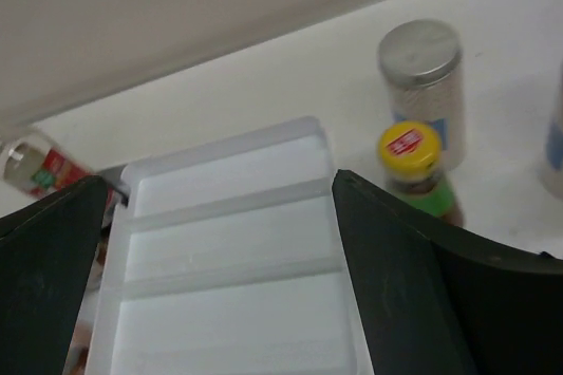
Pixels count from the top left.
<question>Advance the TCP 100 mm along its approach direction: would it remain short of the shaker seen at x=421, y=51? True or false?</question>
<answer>true</answer>
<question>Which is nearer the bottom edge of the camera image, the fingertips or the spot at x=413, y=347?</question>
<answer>the spot at x=413, y=347</answer>
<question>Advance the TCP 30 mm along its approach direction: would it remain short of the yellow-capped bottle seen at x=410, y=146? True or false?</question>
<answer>true</answer>
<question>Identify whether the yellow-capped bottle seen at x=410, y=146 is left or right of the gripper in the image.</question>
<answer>right</answer>
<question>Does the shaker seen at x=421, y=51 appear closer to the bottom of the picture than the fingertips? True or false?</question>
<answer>false</answer>
